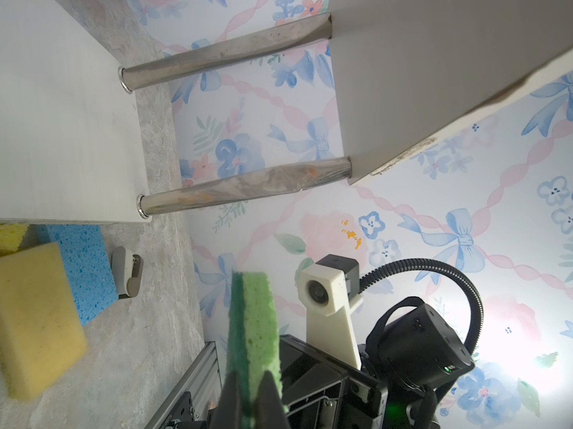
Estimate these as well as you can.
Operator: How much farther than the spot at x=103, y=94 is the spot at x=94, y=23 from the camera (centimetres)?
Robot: 10.5
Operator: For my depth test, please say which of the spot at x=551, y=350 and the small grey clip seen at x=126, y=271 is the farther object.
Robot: spot at x=551, y=350
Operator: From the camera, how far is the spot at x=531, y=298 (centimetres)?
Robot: 69.2
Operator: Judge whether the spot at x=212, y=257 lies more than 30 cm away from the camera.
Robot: yes
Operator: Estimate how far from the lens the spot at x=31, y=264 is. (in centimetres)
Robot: 21.1
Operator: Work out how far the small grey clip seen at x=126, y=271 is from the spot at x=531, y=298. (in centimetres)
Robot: 85.0
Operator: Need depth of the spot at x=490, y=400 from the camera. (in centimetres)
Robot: 68.3
